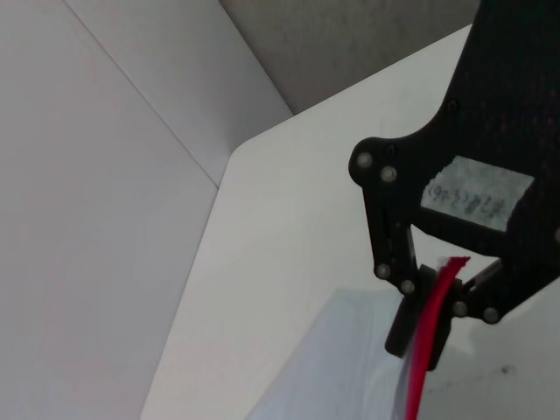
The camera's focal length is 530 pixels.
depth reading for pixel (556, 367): 0.154 m
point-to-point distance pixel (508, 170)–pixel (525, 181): 0.003 m
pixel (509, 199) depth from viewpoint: 0.078 m
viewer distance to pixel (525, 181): 0.078 m
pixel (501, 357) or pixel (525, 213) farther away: Pixel (501, 357)
